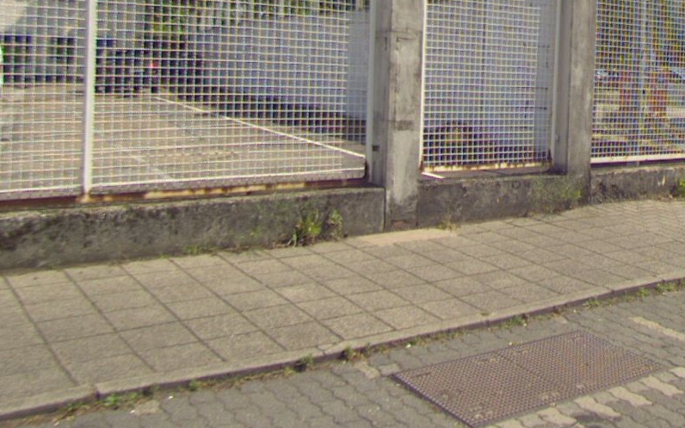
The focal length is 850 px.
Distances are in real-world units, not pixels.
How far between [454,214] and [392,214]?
579 millimetres

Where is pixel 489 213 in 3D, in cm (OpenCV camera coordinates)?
(122, 1, 714)

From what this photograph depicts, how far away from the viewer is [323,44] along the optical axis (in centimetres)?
624

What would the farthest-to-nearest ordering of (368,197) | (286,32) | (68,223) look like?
(368,197)
(286,32)
(68,223)

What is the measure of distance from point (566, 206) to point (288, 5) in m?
3.10

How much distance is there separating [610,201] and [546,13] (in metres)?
1.84

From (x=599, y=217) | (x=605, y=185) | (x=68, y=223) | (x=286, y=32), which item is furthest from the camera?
(x=605, y=185)

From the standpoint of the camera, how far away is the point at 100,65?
557cm

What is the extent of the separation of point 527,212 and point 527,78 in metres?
1.12

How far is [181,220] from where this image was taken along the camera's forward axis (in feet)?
19.3

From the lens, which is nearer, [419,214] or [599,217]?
[419,214]

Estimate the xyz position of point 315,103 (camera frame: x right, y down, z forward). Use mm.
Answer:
(-187, -777, 6366)

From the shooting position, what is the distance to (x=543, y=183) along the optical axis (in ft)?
23.7

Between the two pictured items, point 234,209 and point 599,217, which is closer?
point 234,209

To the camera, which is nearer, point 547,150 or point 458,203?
point 458,203

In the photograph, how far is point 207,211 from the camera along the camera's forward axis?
598cm

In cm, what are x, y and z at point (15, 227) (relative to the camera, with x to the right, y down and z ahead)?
(-183, 5, 546)

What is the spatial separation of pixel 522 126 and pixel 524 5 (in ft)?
3.35

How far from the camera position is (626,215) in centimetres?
728

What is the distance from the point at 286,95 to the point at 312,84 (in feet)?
0.64

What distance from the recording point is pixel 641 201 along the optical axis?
26.0 feet

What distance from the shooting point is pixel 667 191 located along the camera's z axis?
26.9ft

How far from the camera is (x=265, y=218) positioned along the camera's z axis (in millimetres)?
6148
